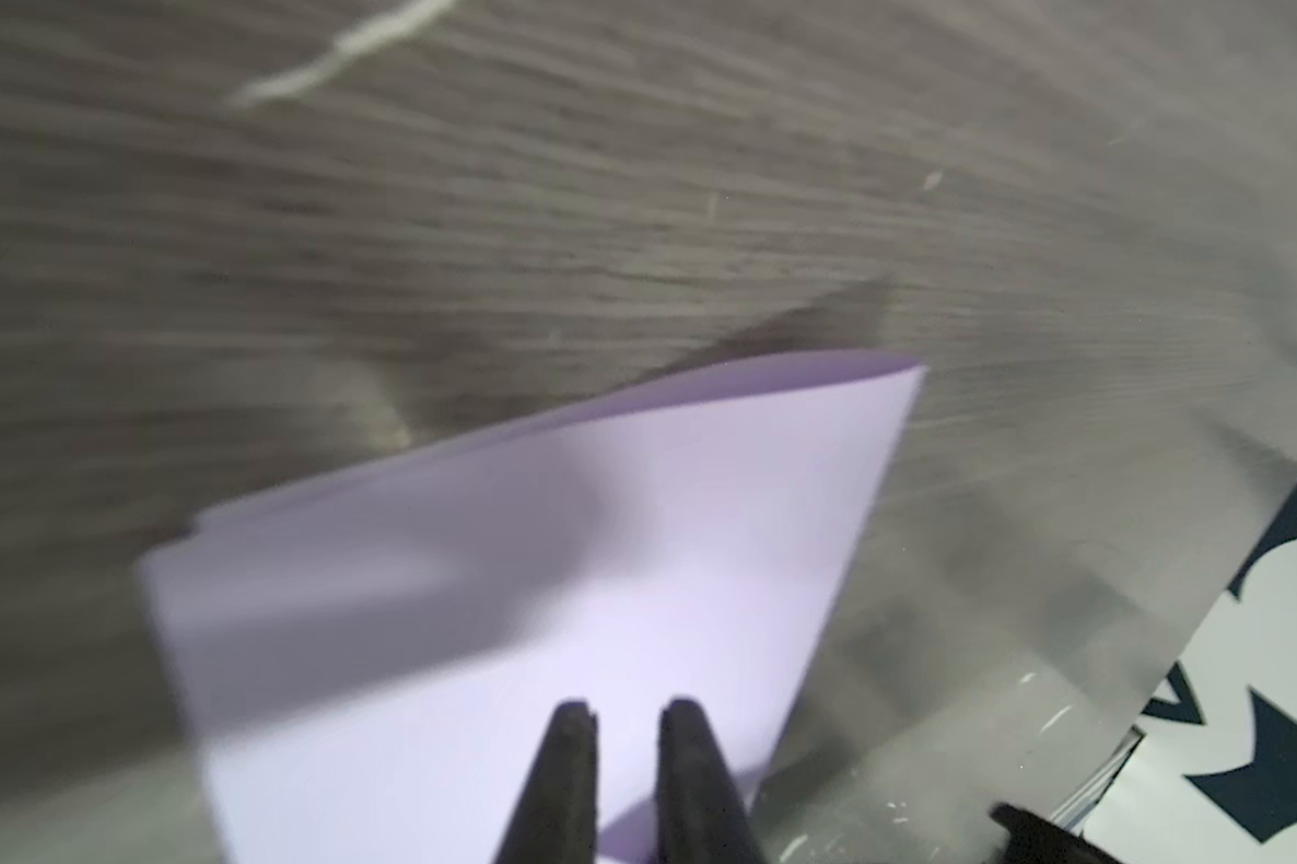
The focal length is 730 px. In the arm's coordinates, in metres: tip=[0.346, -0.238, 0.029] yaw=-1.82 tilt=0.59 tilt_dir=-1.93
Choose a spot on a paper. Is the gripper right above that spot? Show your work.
Paper: pixel (607, 551)
Where the gripper would land: (551, 657)
Offset right in the picture ≈ 0.009 m
Offset up in the picture ≈ 0.015 m
Picture right, in the arm's axes = (cos(yaw), sin(yaw)) = (cos(-1.82), sin(-1.82)) = (-0.247, -0.969)
Picture up, in the arm's axes = (-sin(yaw), cos(yaw)) = (0.969, -0.247)
Move = offset right × picture right + offset up × picture up = 0.009 × (-0.247, -0.969) + 0.015 × (0.969, -0.247) = (0.012, -0.012) m
New position = tip + move = (0.346, -0.238) + (0.012, -0.012) = (0.358, -0.250) m
Distance to move = √(0.012² + (-0.012)²) = 0.017 m
Lined up (within 0.02 m)? 0.017 < 0.02, so yes
